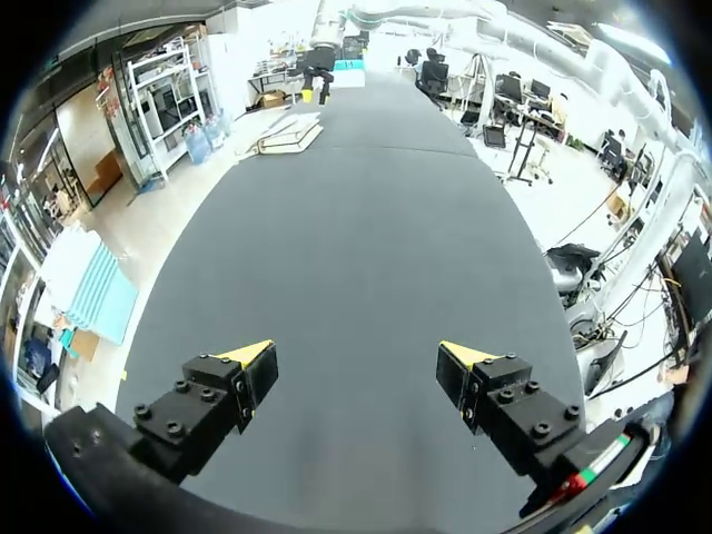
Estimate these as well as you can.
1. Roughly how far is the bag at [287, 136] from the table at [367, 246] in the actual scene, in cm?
Approximately 43.8cm.
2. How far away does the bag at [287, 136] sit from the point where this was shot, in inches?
Approximately 22.0in.
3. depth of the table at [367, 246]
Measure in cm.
Approximately 34.9cm.
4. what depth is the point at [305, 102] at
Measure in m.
Approximately 0.979m.
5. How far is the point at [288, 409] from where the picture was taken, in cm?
Approximately 21.0cm.
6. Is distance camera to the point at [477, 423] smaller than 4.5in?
Yes.
